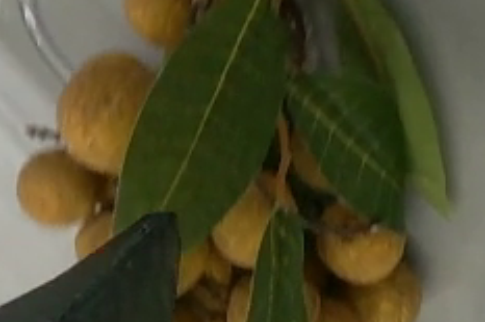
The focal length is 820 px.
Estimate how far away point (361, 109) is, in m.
0.207
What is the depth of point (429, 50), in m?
0.212
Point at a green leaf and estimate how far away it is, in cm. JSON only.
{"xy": [205, 125], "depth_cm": 17.4}
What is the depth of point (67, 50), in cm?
31.2
